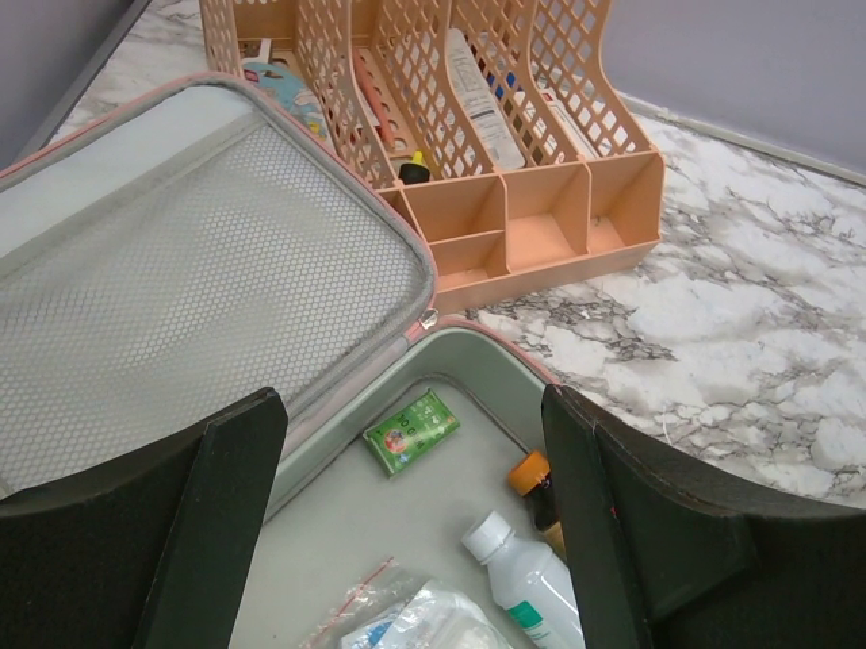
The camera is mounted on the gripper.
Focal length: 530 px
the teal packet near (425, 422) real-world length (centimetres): 5.7
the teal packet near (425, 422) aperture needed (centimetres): 3.1
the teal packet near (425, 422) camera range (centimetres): 35.0
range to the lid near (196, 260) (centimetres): 29.6
